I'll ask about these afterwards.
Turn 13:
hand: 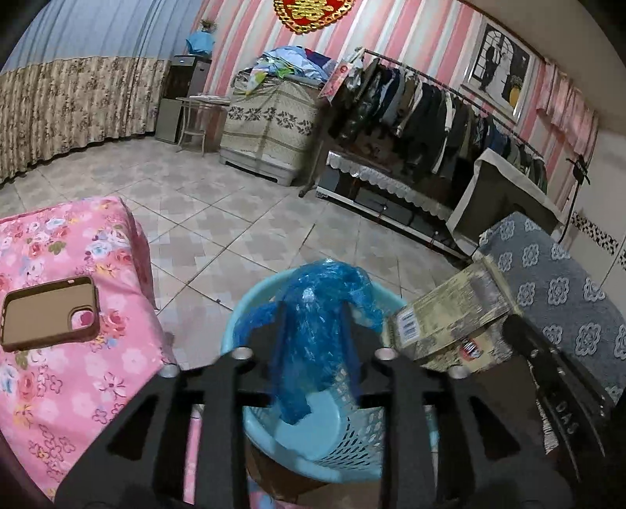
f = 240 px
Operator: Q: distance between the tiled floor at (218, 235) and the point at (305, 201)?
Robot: Best guess: 0.87 m.
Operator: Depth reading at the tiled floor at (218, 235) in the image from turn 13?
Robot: About 1.13 m from the camera.
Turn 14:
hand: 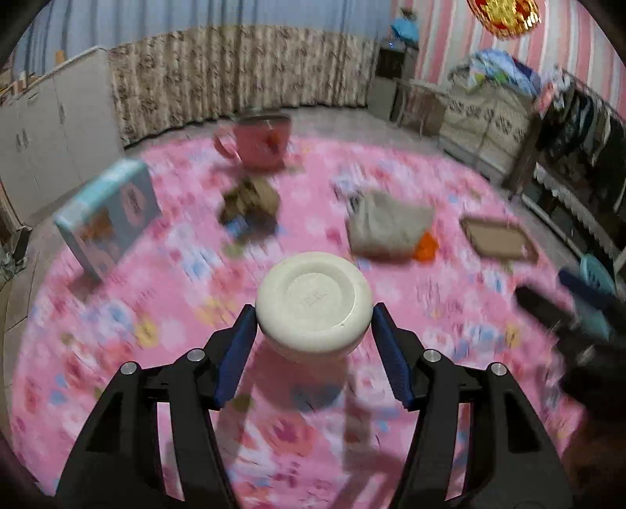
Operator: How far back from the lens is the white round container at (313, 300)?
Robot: The depth is 0.11 m.
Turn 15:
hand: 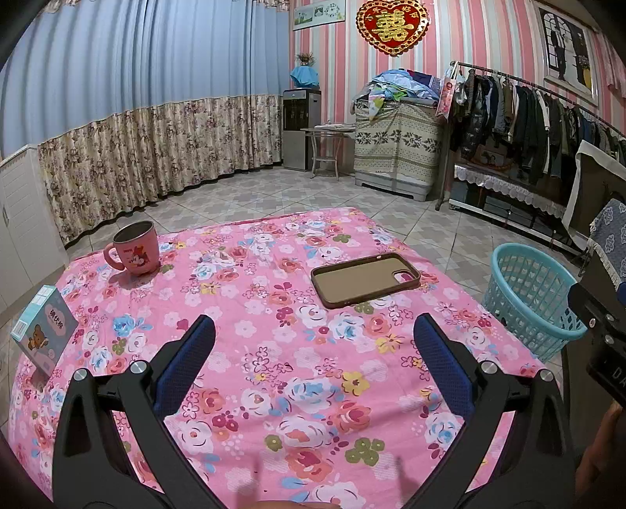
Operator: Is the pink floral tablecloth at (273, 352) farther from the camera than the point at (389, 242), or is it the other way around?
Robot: I think the point at (389, 242).
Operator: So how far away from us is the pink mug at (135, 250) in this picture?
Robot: Maybe 0.29 m.
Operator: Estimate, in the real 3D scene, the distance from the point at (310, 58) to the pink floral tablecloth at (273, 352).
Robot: I get 3.21 m.
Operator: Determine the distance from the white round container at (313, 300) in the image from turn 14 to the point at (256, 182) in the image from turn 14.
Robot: The distance is about 0.15 m.
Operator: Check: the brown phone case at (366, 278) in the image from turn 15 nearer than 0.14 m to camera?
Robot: no
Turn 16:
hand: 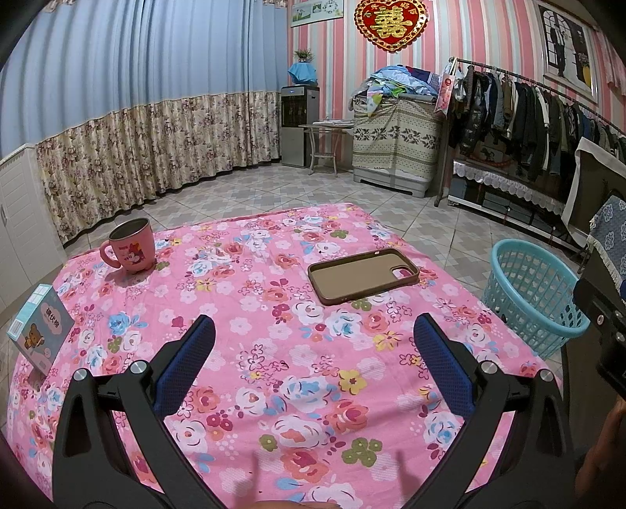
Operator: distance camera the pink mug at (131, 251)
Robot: Estimated at 0.29 m.
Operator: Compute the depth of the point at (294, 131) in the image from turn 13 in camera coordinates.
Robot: That's 1.73 m.
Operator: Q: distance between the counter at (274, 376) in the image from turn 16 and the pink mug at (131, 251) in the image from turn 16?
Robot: I get 0.28 m.
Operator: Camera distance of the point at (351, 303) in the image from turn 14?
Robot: 0.11 m or so.
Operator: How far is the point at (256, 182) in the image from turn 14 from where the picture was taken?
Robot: It's about 0.22 m away.
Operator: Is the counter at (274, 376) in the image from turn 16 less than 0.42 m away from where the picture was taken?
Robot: yes
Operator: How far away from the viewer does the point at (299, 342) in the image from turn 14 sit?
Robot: The camera is 0.10 m from the point at (299, 342) in the image from turn 14.
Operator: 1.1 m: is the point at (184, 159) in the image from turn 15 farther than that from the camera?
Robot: yes
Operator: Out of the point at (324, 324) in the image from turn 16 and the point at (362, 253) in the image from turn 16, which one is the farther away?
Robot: The point at (362, 253) in the image from turn 16, it's more distant.
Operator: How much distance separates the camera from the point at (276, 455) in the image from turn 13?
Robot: Maybe 0.11 m.
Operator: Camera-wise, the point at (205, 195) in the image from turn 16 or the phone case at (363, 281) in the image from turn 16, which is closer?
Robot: The phone case at (363, 281) in the image from turn 16, I think.
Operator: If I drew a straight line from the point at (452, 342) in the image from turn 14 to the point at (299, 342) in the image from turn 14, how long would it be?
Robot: About 0.13 m apart.
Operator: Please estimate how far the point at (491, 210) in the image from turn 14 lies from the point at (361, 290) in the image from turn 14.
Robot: Straight line: 0.35 m.
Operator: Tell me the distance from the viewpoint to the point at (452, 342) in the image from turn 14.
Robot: Somewhere near 0.16 m.
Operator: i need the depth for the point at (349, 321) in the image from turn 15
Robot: Maybe 0.27 m.
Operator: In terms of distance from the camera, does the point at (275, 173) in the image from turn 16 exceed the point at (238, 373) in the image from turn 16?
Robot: yes
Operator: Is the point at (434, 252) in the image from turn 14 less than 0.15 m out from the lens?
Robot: no
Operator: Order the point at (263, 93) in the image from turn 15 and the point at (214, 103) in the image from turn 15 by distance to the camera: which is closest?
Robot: The point at (214, 103) in the image from turn 15 is nearer the lens.
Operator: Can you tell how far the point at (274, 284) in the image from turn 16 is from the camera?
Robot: I'd say 0.31 m.
